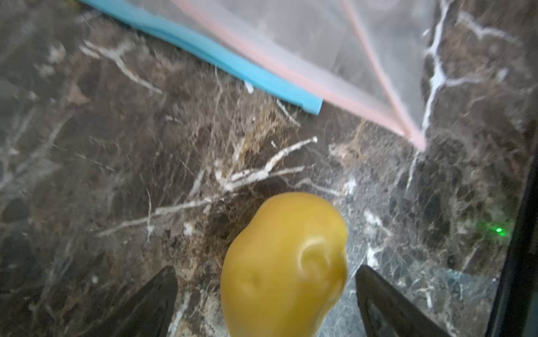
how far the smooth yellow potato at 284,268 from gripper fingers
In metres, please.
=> 0.010 m
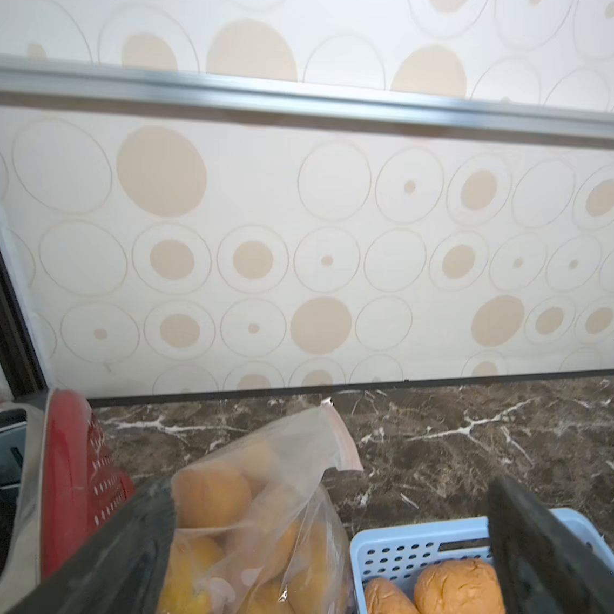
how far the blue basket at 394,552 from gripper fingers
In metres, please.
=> 0.321 m
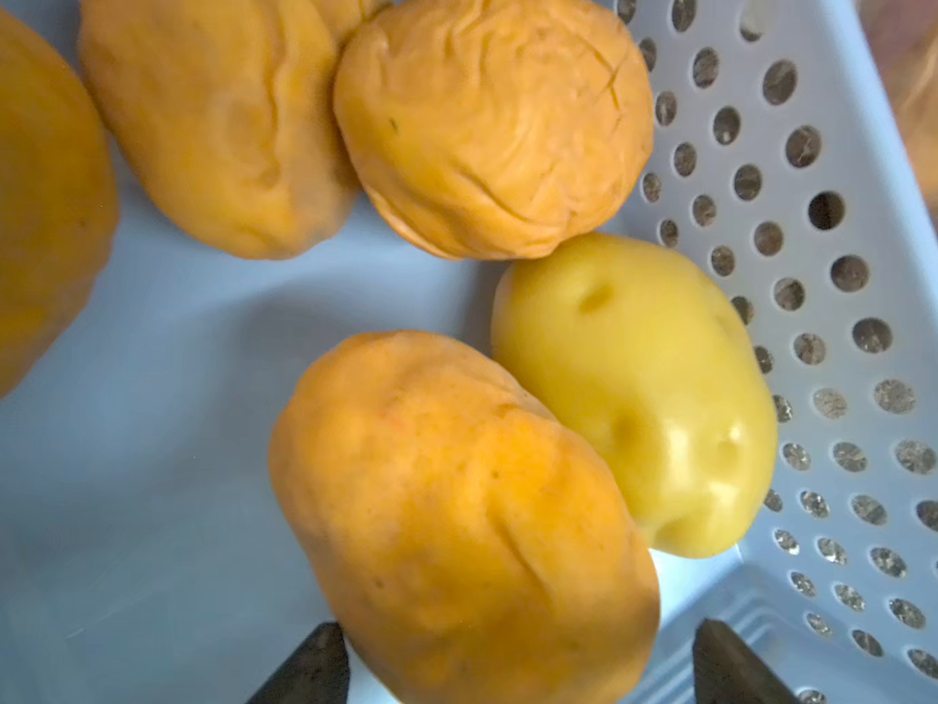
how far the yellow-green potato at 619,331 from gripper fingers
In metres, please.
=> 0.067 m
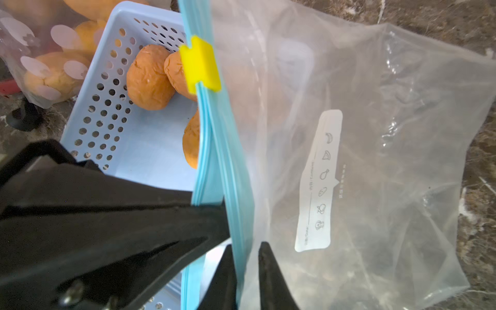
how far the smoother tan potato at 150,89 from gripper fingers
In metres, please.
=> 0.233 m
